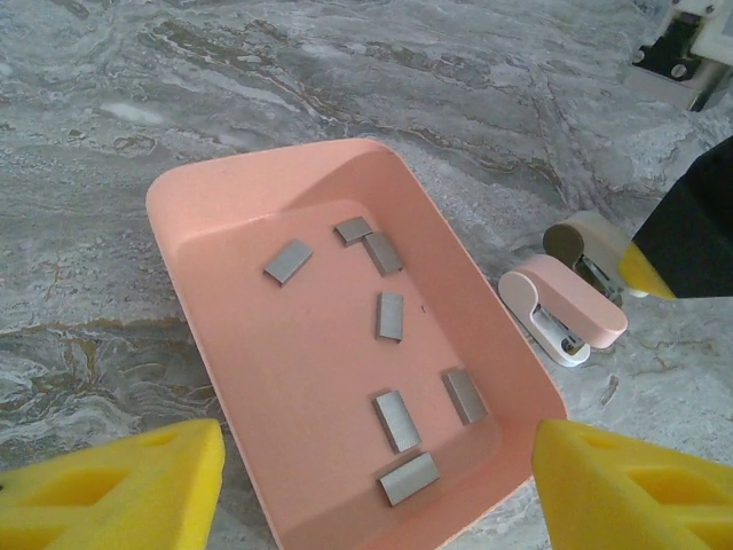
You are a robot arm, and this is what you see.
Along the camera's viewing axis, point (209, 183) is 20.9 centimetres out.
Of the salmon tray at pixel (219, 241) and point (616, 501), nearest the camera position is point (616, 501).
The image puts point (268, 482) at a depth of 18.2 centimetres.
